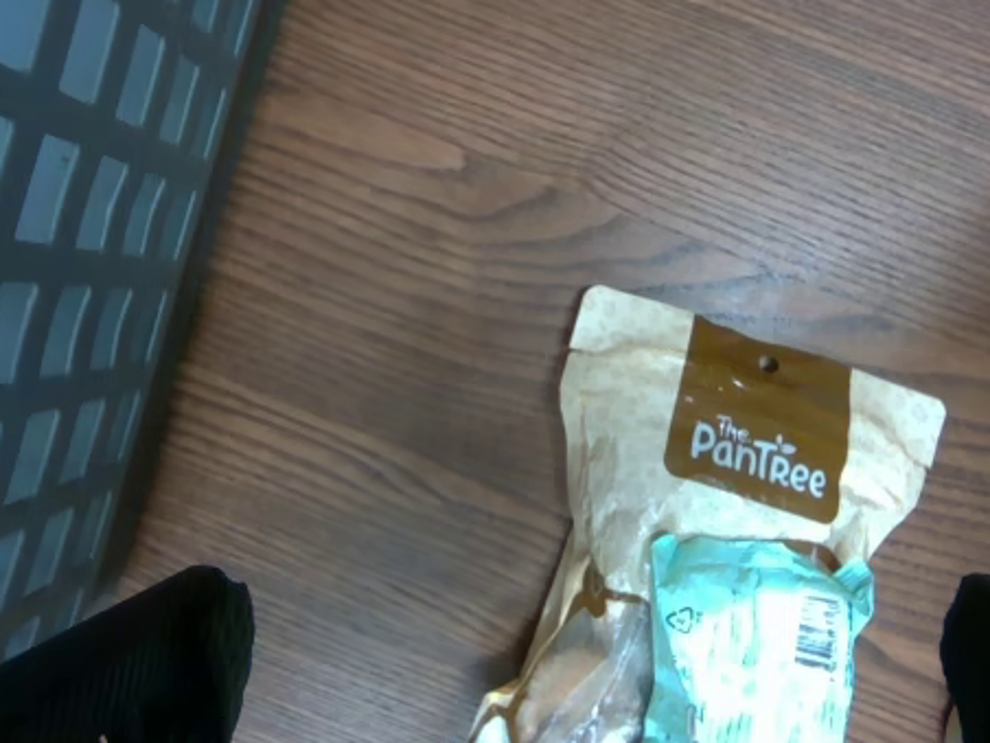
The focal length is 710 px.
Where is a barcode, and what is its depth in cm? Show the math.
Position in the image: (822, 610)
Edge pixels: (812, 667), (823, 597)
Span in the image = √((823 - 812)² + (667 - 597)²) = 71 px
Actual span ≈ 2.3 cm
Depth = focal length × actual span / span in the image = 710 × 2.3 / 71 = 23.0 cm
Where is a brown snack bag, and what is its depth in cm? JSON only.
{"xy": [739, 441], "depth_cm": 25.8}
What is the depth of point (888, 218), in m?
0.286
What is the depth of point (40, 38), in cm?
15.4
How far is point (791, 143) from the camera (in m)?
0.286
